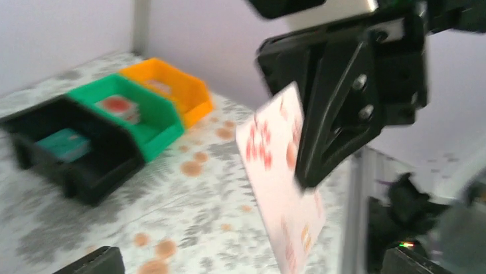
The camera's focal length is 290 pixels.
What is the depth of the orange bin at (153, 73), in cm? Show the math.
Real size ≈ 18.5 cm
Edge pixels: (142, 62), (206, 114)
Size in the image = √((206 − 142)² + (114 − 62)²) = 82 px
Depth = focal length × real size / size in the image = 290 × 18.5 / 82 = 65.4 cm
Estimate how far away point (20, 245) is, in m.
0.371
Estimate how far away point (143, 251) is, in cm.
41.5
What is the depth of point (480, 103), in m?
0.660
